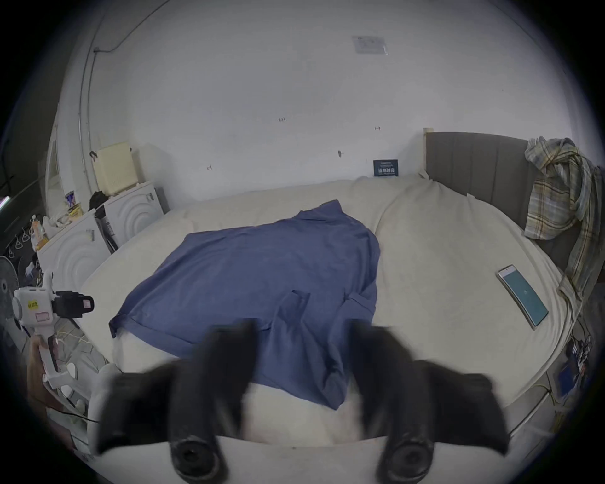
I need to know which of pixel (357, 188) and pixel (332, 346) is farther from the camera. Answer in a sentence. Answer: I'd go with pixel (357, 188).
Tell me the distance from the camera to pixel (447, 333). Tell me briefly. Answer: Maybe 187 millimeters.
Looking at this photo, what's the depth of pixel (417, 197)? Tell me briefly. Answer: Roughly 598 millimeters from the viewpoint.
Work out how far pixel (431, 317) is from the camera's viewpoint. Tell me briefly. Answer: 220 millimeters.
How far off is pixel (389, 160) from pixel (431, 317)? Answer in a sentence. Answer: My estimate is 1125 millimeters.
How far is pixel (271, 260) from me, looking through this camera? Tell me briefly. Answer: Estimated at 417 millimeters.
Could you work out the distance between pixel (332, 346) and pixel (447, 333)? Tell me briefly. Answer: Looks like 179 millimeters.
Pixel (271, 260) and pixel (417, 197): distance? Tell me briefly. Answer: Somewhere around 600 millimeters.
